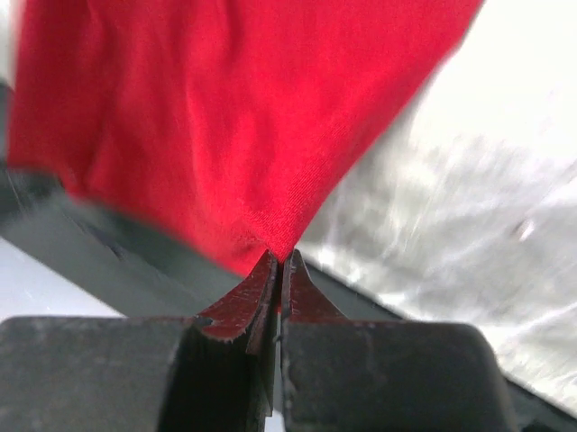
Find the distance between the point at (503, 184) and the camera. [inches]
6.2
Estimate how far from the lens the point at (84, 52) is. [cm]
17.0
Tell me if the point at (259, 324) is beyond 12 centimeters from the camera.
No
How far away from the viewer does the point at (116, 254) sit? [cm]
24.1
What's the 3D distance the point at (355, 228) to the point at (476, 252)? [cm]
6.0
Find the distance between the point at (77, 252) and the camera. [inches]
9.9
